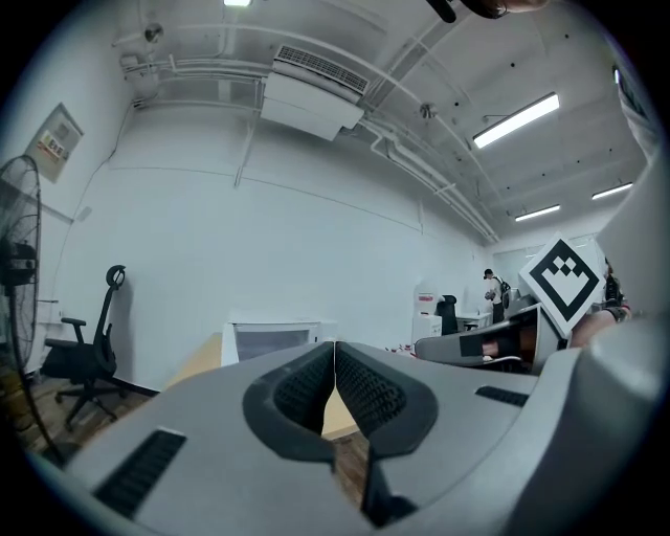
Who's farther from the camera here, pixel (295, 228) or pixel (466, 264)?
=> pixel (466, 264)
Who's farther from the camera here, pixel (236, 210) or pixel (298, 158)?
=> pixel (298, 158)
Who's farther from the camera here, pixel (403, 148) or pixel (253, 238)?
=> pixel (403, 148)
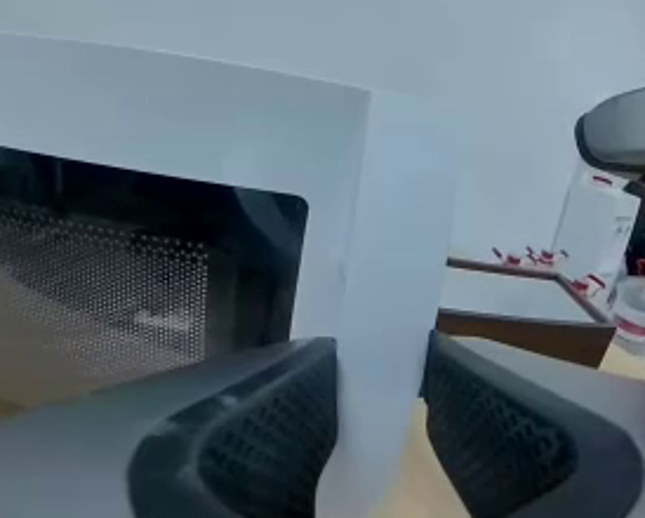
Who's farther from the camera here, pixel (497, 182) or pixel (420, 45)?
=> pixel (497, 182)
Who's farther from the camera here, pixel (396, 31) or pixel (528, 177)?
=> pixel (528, 177)
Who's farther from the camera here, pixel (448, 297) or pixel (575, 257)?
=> pixel (575, 257)
